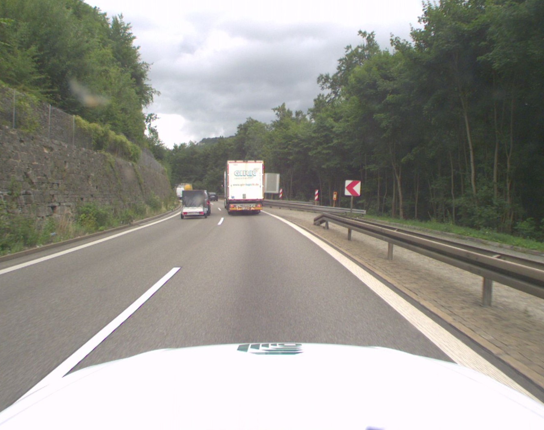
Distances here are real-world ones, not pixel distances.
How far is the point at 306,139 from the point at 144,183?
22443 mm

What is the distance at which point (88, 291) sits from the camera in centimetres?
642

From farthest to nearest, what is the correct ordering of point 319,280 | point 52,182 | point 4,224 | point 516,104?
point 516,104, point 52,182, point 4,224, point 319,280

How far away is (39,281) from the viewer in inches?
284

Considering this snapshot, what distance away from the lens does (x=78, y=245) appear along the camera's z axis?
12.5m

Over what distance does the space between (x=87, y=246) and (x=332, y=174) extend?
48078 millimetres

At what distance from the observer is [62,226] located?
14.5 metres

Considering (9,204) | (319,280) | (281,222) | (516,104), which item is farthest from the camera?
(516,104)

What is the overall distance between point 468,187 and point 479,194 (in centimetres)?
140

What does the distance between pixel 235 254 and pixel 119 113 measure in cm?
2741

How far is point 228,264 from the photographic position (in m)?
8.70

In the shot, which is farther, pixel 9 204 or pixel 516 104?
pixel 516 104

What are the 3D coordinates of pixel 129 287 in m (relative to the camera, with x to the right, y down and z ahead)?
(-2.40, 1.19, 6.66)

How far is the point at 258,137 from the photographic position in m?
64.0

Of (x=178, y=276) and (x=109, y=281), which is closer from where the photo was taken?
(x=109, y=281)

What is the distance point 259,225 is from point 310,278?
39.2 ft

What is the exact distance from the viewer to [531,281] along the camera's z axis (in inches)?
177

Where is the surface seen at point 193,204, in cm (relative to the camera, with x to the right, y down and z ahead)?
(-487, -68, 2425)

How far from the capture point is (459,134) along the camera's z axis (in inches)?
1012

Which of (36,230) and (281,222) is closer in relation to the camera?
(36,230)

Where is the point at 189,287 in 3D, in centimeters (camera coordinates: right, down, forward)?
(-138, 118, 662)

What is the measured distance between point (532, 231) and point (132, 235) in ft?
57.2

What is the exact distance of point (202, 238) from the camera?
1383cm
